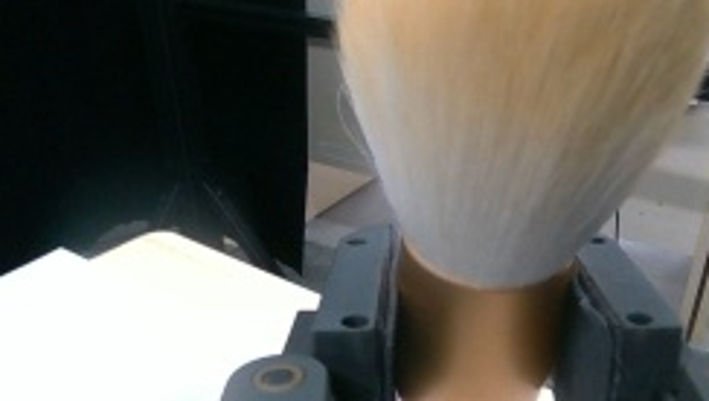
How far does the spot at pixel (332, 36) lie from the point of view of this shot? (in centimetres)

122.0 cm.

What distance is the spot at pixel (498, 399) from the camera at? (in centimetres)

9.2 cm.

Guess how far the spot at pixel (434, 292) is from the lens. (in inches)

3.3 in.

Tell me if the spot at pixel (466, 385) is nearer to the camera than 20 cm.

Yep.

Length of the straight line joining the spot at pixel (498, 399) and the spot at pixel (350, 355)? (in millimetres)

30 mm.

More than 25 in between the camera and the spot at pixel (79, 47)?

Yep.

